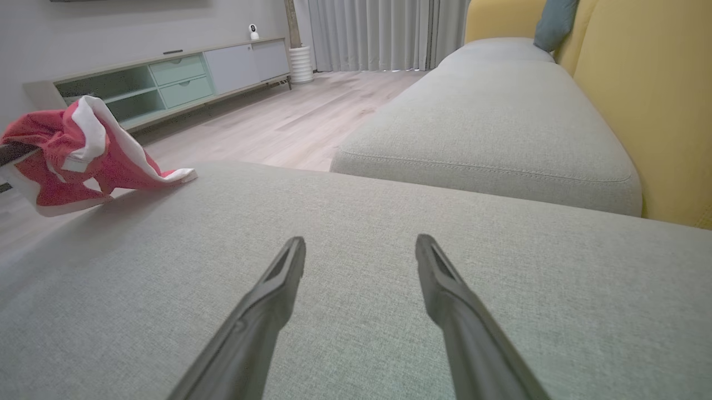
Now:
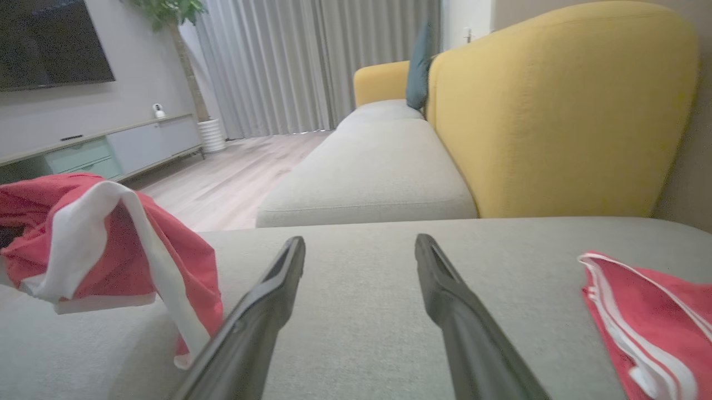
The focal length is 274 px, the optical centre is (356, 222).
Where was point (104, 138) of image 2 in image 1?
[201, 55]
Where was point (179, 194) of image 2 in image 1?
[262, 122]
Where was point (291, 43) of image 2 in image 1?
out of view
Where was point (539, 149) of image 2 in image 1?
out of view
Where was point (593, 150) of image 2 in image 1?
out of view
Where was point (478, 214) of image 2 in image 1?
[644, 212]
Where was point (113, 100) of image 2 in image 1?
[213, 16]
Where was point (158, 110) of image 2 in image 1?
[253, 31]
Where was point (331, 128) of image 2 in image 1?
[428, 67]
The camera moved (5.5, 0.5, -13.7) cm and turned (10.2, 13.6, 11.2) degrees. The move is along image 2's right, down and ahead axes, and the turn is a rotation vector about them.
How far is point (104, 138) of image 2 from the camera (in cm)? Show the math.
Same point in image 1: (201, 55)
Lens distortion: too large to triangulate
Depth ≈ 197.8 cm
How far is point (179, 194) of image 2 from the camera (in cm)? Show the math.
Same point in image 1: (262, 122)
Lens distortion: small
Corrected for the turn = (262, 122) rotated by (-10.2, -13.6, -11.2) degrees = (173, 193)
Parallax in x = 173 − 179 = -6 px, too small to triangulate
Depth ≈ 202.5 cm
